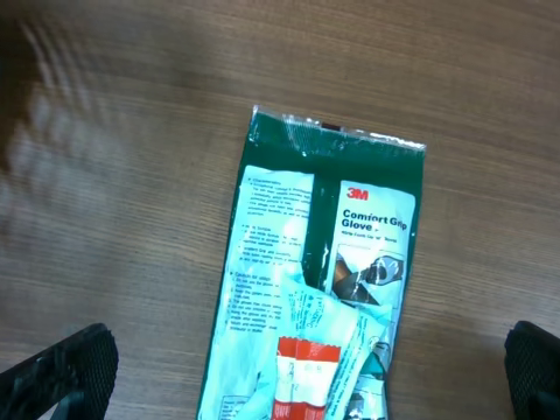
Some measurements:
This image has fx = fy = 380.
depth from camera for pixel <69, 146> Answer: roughly 283mm
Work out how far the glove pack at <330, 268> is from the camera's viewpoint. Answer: roughly 263mm
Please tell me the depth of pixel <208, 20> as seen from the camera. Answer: roughly 306mm
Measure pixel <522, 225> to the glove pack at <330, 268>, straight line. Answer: roughly 166mm
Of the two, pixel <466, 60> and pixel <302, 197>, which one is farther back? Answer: pixel <466, 60>
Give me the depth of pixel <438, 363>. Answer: roughly 269mm
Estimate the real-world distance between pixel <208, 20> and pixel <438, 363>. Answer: roughly 318mm
